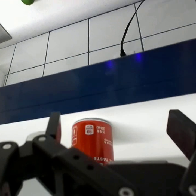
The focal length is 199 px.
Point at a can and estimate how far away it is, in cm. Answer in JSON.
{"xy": [92, 138], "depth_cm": 24.6}
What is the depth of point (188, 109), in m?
0.235
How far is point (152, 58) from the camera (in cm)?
25.1
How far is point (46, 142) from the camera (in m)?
0.110
